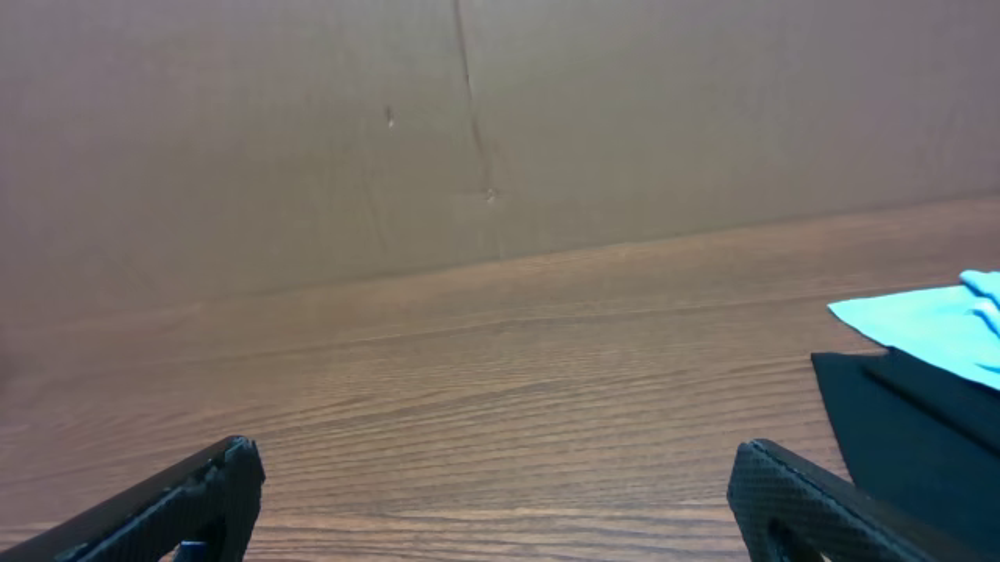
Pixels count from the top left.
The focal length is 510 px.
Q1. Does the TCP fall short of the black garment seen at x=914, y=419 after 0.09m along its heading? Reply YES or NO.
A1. YES

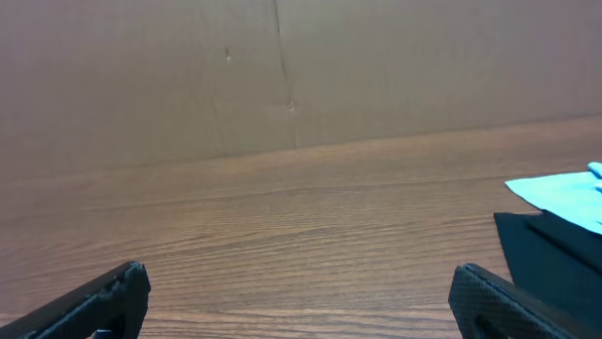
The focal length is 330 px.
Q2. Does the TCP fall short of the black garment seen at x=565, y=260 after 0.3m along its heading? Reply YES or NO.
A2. NO

